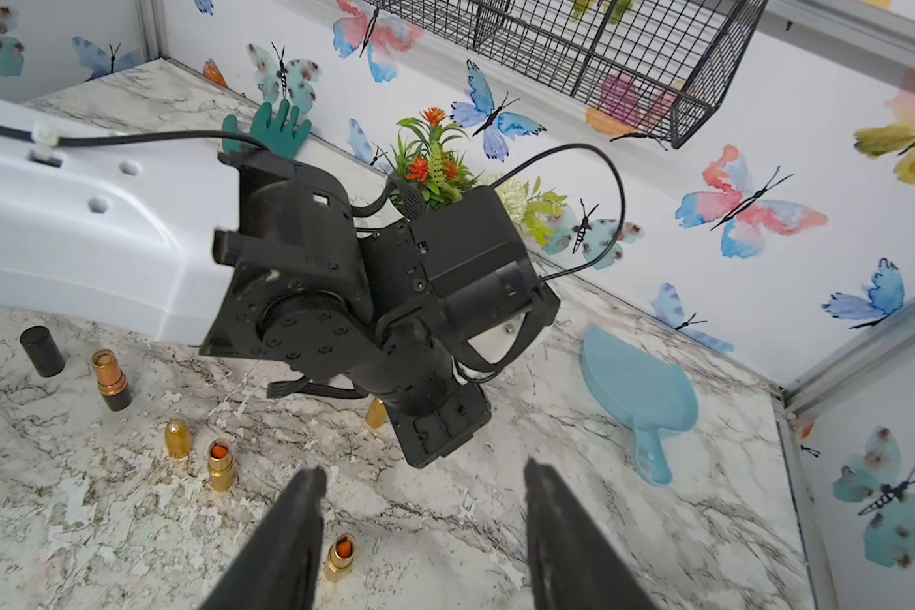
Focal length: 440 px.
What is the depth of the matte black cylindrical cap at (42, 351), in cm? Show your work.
Physical size ≈ 4.6 cm
Edges: (29, 327), (55, 374)
Size in pixels = √((55 - 29)² + (374 - 327)²) = 54 px
Distance from the camera = focal length × physical size / size in pixels = 440 × 4.6 / 54 = 37.5 cm
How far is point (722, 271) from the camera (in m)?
0.605
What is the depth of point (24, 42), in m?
0.647
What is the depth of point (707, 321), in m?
0.647
